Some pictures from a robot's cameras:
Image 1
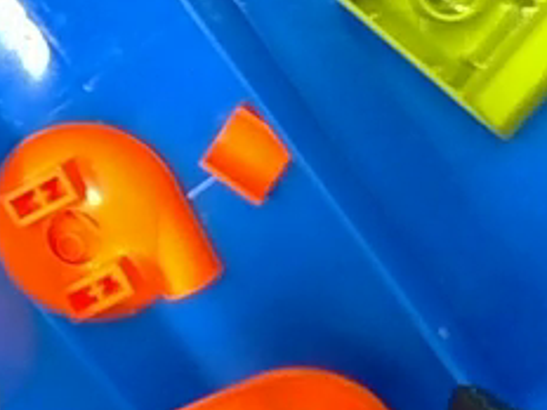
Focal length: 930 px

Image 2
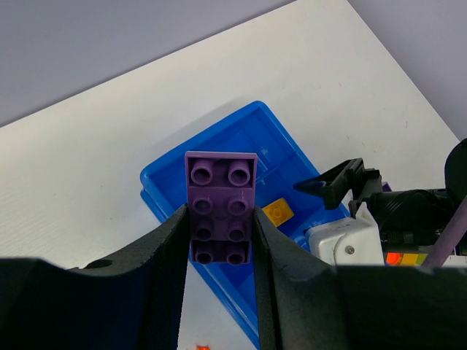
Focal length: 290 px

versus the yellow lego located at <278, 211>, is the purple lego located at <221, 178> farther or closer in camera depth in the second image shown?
closer
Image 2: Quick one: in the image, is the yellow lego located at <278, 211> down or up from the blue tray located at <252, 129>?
down
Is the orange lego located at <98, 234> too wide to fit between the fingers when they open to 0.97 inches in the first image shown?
Yes
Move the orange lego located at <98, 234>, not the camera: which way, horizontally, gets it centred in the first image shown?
right
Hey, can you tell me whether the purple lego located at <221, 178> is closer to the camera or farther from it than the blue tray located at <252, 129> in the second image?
closer
